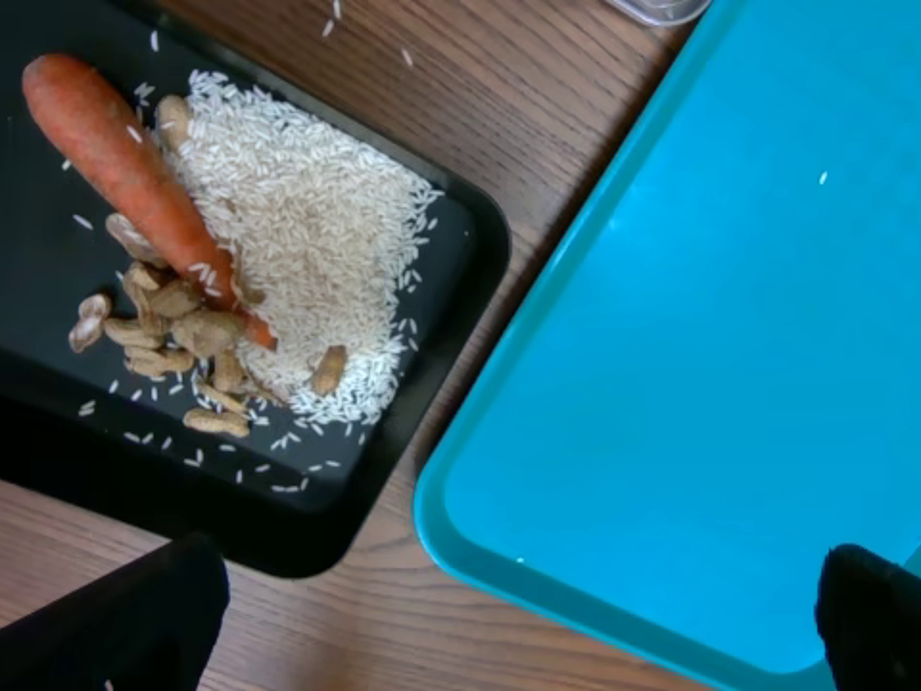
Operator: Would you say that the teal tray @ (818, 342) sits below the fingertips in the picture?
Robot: no
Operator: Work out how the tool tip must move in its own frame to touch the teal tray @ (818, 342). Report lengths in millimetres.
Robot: right 149 millimetres / down 64 millimetres / forward 213 millimetres
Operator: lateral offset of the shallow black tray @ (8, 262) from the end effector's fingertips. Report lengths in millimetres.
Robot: left 208 millimetres
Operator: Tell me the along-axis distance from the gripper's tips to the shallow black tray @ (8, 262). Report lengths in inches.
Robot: 6.6 inches
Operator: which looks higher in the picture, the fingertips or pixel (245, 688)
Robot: the fingertips
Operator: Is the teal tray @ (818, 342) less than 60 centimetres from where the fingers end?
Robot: yes
